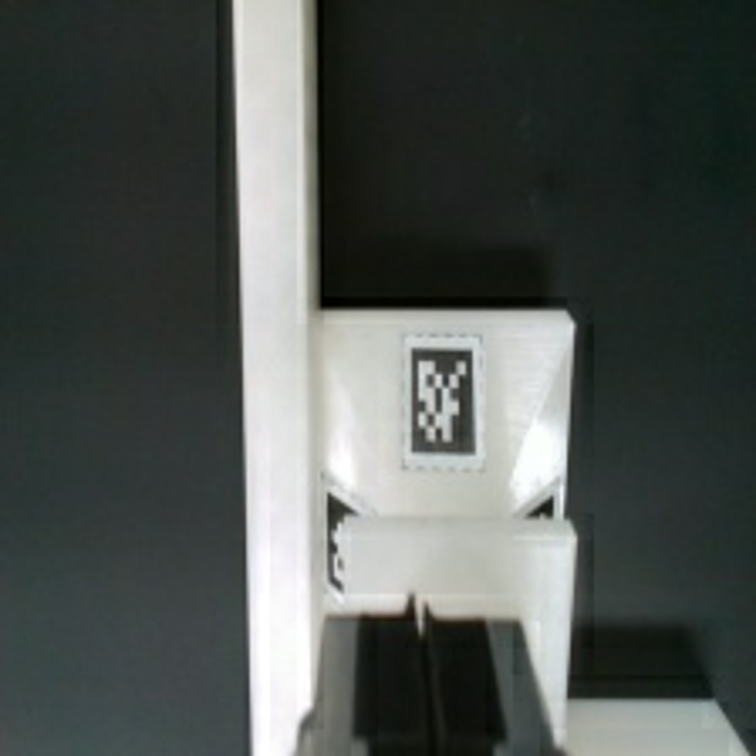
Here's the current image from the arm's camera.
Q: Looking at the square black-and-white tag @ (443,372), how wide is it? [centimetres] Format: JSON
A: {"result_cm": 2.4}
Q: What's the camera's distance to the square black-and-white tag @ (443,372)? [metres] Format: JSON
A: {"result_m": 0.176}
